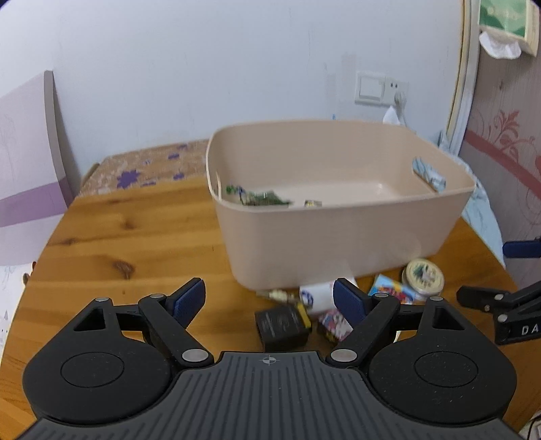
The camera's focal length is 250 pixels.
Looking at this photo, would you say the spot at pixel <240, 159> is nearer to the camera than the spot at pixel <134, 67>?
=> Yes.
how far away is the spot at pixel <311, 64> from the spot at pixel <240, 159>
Measure in centimeters.
=> 36.6 centimeters.
If I'm looking through this camera, how far away is the spot at pixel <133, 42> in centimeters?
=> 40.4 centimeters.
Which is closer to the camera if you compare the spot at pixel <161, 183> and the spot at pixel <192, 213>?
=> The spot at pixel <192, 213>.
Camera-to-spot at pixel <112, 260> range in centimeters?
=> 29.1 centimeters.
Where along the depth axis is the spot at pixel <311, 64>, counting from the camera in centimeters?
=> 52.1 centimeters.
